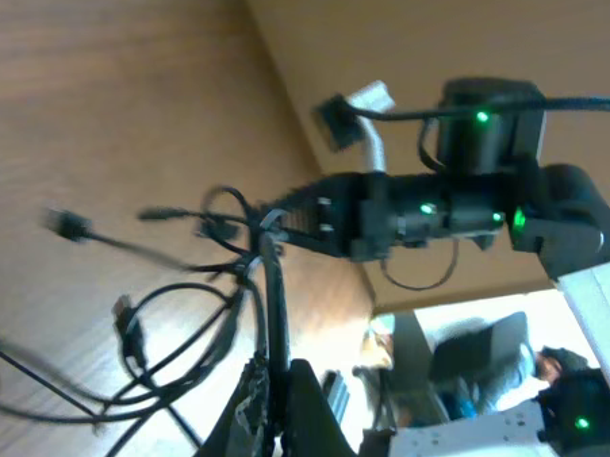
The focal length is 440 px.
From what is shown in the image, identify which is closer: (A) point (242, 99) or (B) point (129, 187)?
(B) point (129, 187)

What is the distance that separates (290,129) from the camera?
37.58 inches

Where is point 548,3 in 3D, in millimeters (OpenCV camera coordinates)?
(437, -405, 798)

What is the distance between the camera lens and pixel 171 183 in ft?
1.904

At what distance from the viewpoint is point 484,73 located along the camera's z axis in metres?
0.869

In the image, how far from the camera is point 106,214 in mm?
475

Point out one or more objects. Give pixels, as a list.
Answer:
- cables (268, 275)

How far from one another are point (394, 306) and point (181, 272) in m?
0.703

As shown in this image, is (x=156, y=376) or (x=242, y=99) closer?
(x=156, y=376)

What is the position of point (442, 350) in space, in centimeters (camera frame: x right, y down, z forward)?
(81.0, 72.2, 262.0)

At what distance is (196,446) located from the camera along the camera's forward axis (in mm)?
500

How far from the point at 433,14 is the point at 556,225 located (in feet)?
2.252

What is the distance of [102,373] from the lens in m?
0.422

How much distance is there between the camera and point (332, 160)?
1.028m

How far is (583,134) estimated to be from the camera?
0.851 meters

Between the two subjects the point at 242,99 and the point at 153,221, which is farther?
the point at 242,99

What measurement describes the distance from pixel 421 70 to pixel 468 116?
0.645 meters

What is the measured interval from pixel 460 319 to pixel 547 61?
2012 mm
